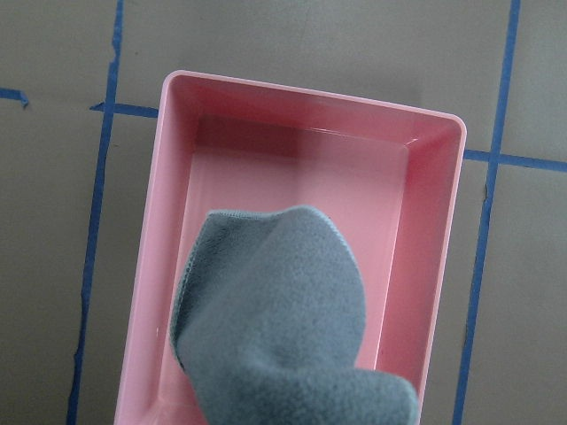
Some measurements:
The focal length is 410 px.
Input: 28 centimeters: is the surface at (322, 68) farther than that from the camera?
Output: Yes
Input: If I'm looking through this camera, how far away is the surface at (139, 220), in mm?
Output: Roughly 422 millimeters from the viewpoint.
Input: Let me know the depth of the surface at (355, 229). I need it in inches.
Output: Around 16.9 inches.
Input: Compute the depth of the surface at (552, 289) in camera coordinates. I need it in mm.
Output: Approximately 441 millimeters.
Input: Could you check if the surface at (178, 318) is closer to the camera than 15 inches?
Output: Yes
